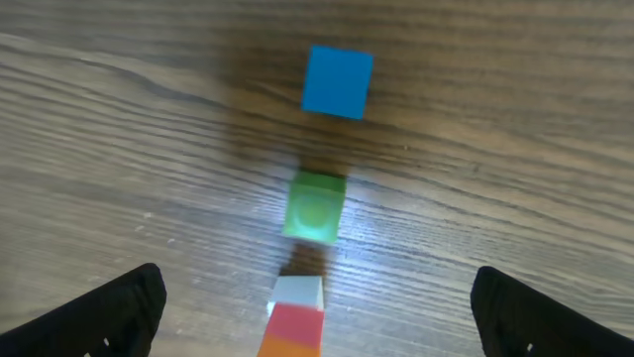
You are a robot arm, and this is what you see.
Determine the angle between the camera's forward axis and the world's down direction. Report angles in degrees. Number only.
15
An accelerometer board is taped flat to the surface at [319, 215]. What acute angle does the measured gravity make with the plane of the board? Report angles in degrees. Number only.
89
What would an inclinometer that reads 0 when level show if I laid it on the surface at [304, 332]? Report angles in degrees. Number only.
87
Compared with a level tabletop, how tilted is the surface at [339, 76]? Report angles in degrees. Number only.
1
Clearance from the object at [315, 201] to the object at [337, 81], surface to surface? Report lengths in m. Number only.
0.031
